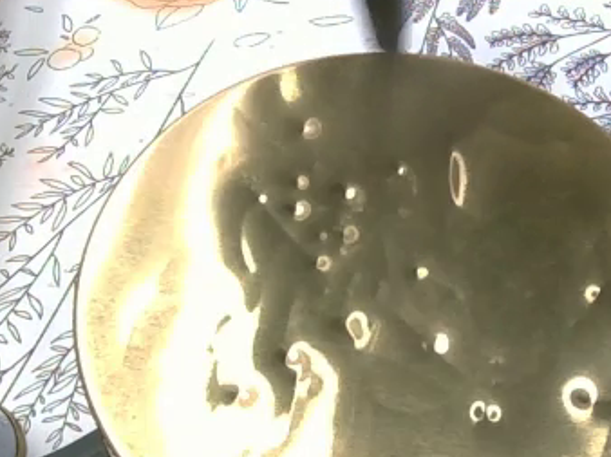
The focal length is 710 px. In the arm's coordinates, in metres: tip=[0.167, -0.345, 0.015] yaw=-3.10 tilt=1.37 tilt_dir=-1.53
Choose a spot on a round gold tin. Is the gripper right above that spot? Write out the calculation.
Round gold tin: at (387, 297)
Spot straight below the gripper: (384, 411)
Offset right in the picture: about 0.000 m
Offset up in the picture: about -0.008 m (as if seen from straight overhead; perspective puts the point's pixel above the landing spot)
Picture right, in the arm's axes = (cos(yaw), sin(yaw)) = (cos(-3.10), sin(-3.10)) = (-0.999, -0.042)
Picture up, in the arm's axes = (-sin(yaw), cos(yaw)) = (0.042, -0.999)
Move = offset right * picture right + offset up * picture up = 0.000 * (-0.999, -0.042) + (-0.008) * (0.042, -0.999) = (0.000, 0.008) m
New position = tip + move = (0.167, -0.345) + (0.000, 0.008) = (0.167, -0.337) m
Length of the move = sqrt(0.000^2 + 0.008^2) = 0.008 m
Lined up (within 0.02 m)? 0.008 < 0.02, so yes
